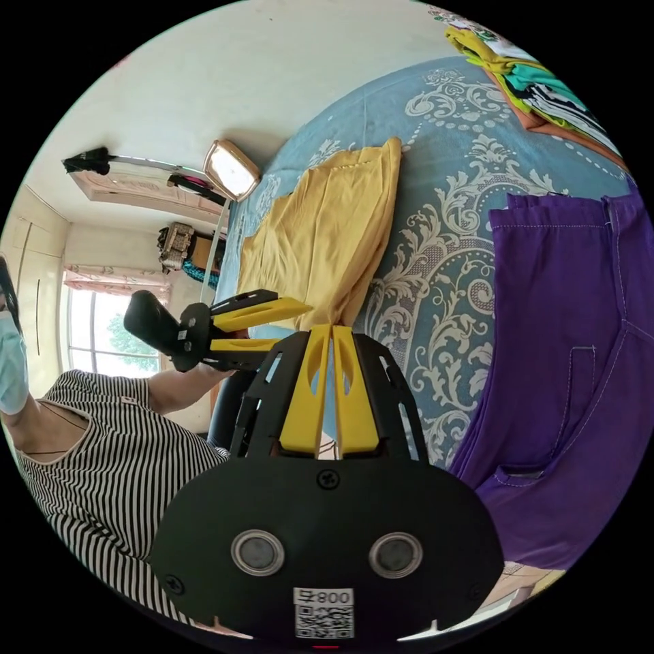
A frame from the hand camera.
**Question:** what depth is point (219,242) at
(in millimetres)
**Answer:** 2683 mm

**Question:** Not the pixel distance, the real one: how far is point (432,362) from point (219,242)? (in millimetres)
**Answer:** 3518 mm

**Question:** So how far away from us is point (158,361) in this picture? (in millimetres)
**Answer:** 3162 mm

